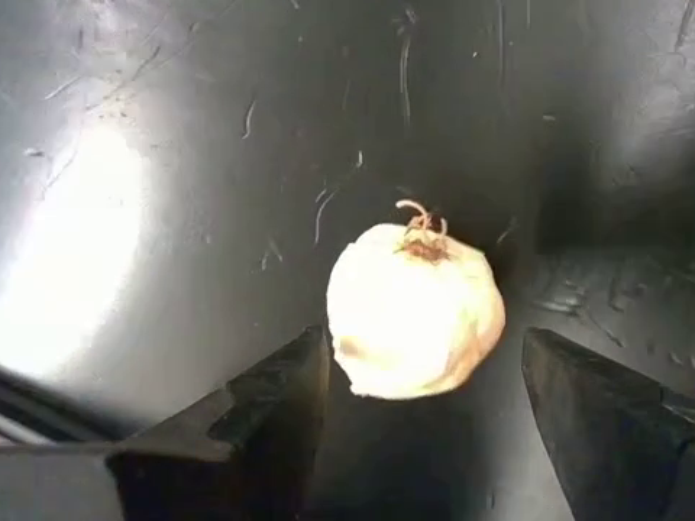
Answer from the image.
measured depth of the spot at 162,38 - 16.7 cm
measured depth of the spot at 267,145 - 15.9 cm
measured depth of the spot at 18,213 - 22.2 cm
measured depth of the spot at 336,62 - 14.2 cm
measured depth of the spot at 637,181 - 11.5 cm
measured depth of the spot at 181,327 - 19.6 cm
